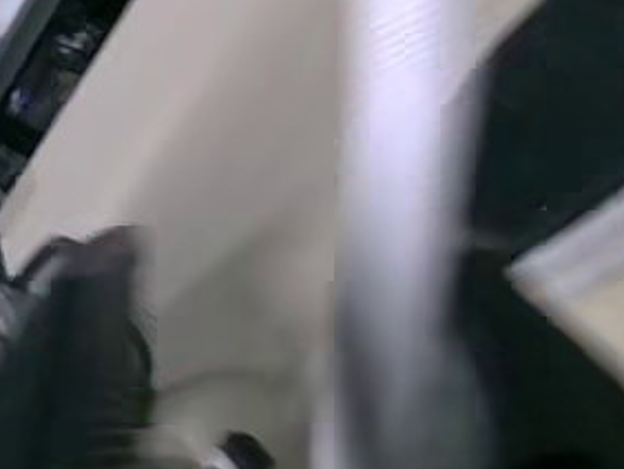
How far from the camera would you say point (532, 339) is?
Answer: 7.8 cm.
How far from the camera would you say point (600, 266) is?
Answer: 23.1 cm.
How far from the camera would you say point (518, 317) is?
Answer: 8.0 cm.
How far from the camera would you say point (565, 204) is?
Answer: 22.8 cm.
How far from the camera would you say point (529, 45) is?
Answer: 26.1 cm.
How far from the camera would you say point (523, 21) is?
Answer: 26.8 cm.
